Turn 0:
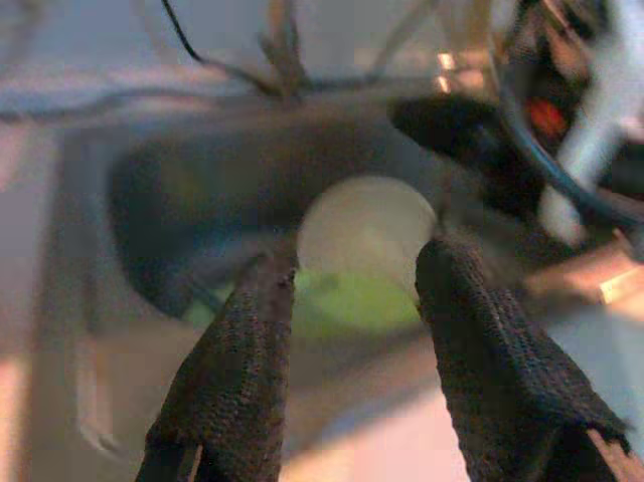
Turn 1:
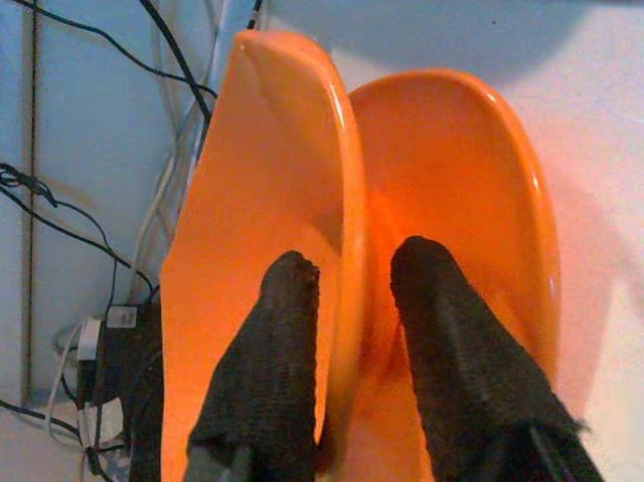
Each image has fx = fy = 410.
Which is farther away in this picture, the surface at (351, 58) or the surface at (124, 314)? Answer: surface at (124, 314)
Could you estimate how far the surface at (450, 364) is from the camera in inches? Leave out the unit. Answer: 2.6
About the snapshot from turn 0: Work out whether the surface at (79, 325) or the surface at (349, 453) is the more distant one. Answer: surface at (79, 325)
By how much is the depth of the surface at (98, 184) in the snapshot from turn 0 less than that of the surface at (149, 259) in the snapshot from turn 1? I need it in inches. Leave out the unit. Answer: 9.1
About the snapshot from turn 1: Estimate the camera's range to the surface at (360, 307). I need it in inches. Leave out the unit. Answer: 3.0
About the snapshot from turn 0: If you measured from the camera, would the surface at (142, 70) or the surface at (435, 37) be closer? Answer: surface at (142, 70)
